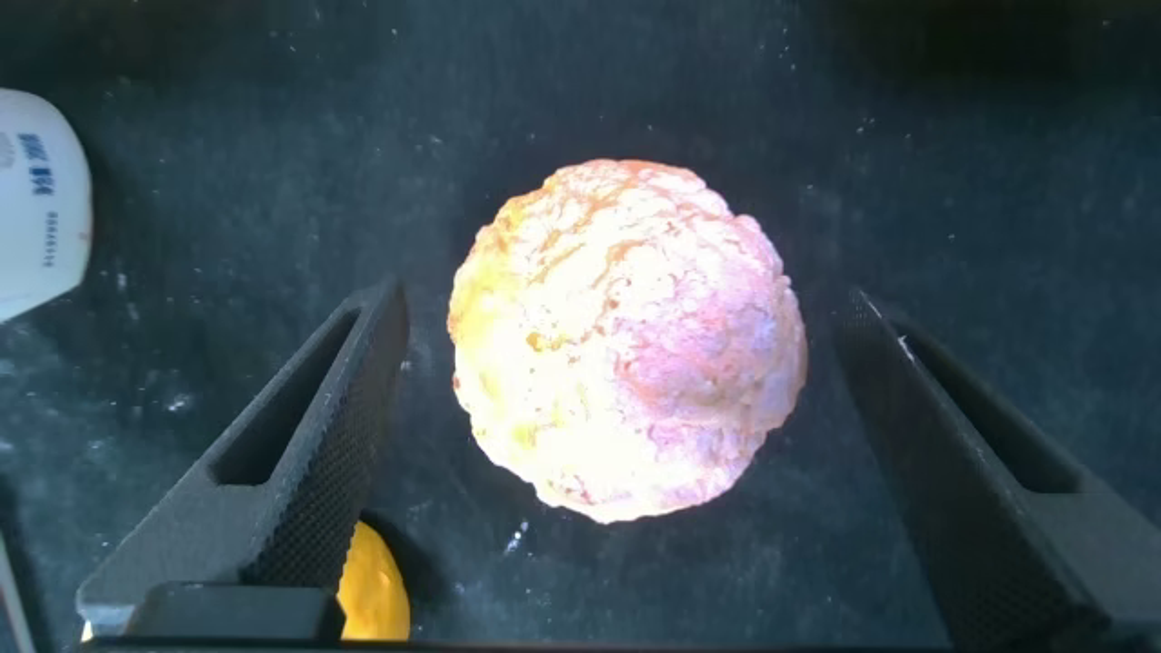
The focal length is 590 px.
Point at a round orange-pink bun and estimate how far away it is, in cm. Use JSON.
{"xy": [626, 336], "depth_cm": 9.1}
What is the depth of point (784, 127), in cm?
13.5
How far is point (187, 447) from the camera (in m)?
0.164
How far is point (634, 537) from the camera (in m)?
0.162
